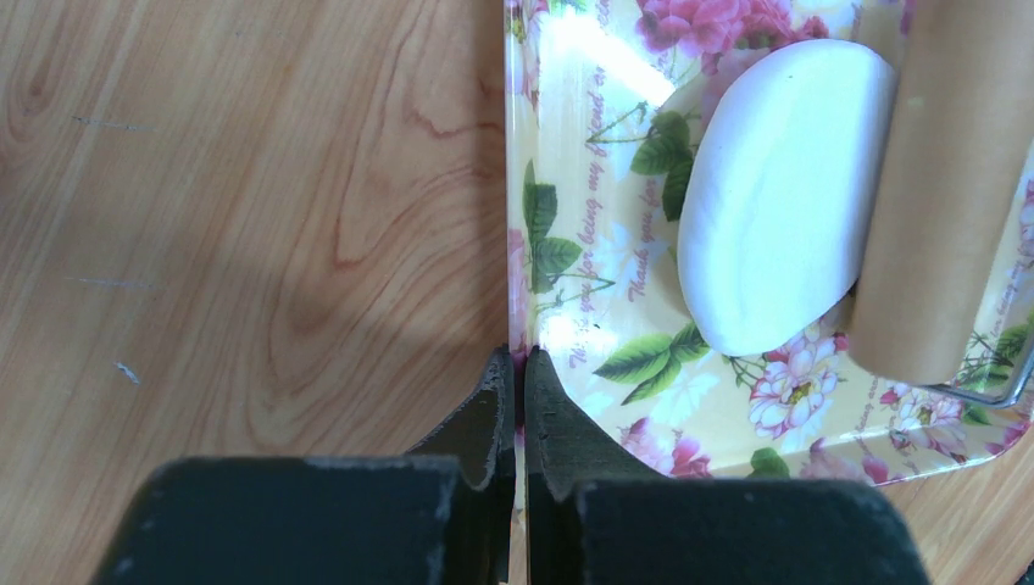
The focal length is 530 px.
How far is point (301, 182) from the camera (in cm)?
12.5
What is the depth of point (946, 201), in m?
0.138
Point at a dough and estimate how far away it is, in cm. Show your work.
Position in the image: (780, 195)
Endpoints: (747, 354), (813, 41)
Apparent size = √((813 − 747)² + (354 − 41)²) = 320 px
True size ≈ 8.5 cm
Distance from the camera = focal length × true size ÷ apparent size = 530 × 8.5 ÷ 320 = 14.1 cm
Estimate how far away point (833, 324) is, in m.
0.179
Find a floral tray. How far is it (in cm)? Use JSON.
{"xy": [584, 305], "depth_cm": 15.1}
